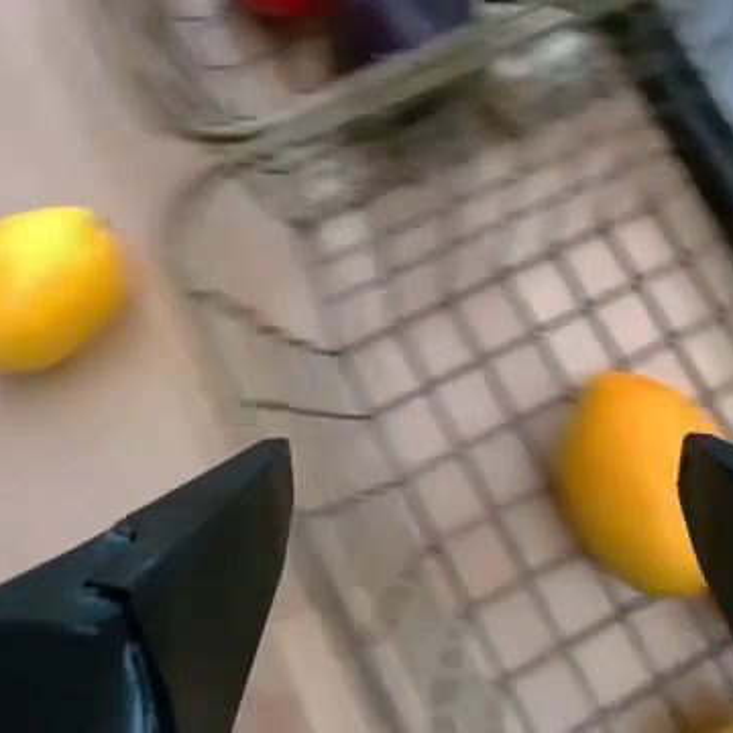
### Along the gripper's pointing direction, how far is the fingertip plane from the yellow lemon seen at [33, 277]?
12.9 cm

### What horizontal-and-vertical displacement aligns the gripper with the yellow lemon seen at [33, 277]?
left by 14.5 cm, up by 0.4 cm

